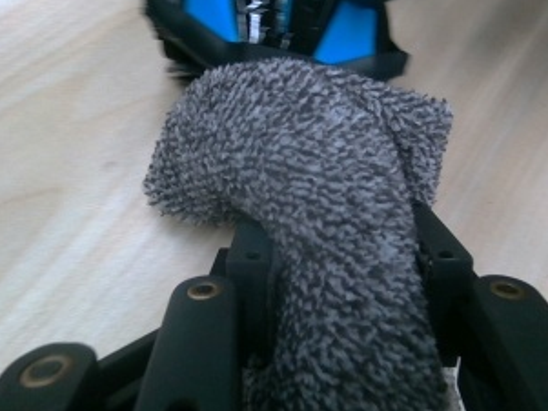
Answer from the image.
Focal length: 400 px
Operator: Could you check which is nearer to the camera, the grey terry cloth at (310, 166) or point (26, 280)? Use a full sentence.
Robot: Between the grey terry cloth at (310, 166) and point (26, 280), the one more in the foreground is the grey terry cloth at (310, 166).
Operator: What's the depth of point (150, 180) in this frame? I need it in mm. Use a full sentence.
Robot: Measured from the camera, point (150, 180) is 96 mm away.
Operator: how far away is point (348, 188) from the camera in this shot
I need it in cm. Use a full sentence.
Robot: Point (348, 188) sits 6.6 cm from the camera.
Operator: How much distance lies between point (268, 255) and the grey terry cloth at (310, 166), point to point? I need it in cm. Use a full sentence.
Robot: Point (268, 255) and the grey terry cloth at (310, 166) sit about 1.7 cm from each other.
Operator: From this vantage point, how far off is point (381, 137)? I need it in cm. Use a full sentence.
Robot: The depth of point (381, 137) is 7.4 cm.
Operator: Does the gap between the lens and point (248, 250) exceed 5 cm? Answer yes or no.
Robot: Yes
